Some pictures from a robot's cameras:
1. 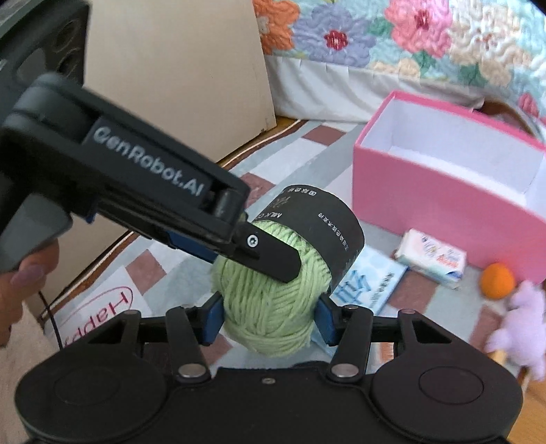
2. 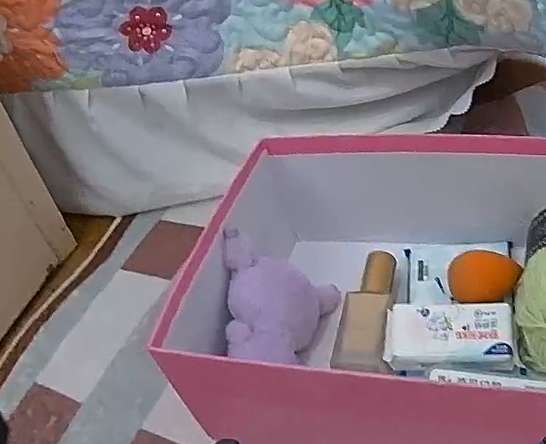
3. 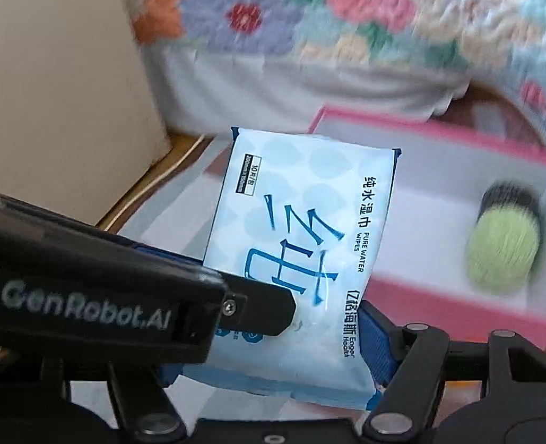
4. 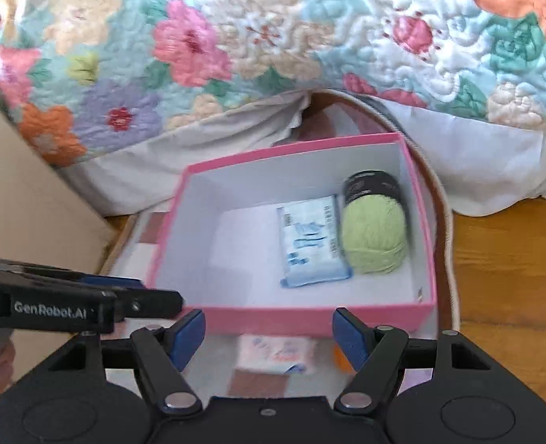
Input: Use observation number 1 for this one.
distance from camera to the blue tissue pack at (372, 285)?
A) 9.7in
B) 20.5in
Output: A
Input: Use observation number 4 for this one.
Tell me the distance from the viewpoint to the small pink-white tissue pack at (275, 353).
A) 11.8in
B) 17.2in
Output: A
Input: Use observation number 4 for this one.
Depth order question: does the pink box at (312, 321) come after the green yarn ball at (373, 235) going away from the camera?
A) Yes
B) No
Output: B
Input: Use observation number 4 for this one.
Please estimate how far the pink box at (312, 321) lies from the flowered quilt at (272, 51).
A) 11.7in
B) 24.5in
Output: A
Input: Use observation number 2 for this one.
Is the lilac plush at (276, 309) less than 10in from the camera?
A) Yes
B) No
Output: B
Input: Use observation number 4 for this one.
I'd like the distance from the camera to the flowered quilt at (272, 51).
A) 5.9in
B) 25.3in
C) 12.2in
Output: C
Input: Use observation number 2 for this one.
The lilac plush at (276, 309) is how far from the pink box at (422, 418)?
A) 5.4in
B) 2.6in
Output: A
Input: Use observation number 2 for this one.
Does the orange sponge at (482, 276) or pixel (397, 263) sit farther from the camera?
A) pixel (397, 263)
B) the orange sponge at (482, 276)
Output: A
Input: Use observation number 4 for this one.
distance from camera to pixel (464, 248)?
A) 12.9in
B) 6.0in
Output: A
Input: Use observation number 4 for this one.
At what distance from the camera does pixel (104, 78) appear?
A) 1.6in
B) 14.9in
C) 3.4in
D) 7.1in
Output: B
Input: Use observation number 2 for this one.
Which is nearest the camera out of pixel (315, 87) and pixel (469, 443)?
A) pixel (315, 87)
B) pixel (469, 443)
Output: B
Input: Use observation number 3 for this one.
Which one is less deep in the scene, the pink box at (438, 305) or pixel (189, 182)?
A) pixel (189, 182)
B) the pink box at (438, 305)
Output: B
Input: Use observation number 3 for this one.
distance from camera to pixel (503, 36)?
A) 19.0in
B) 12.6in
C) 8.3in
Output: B
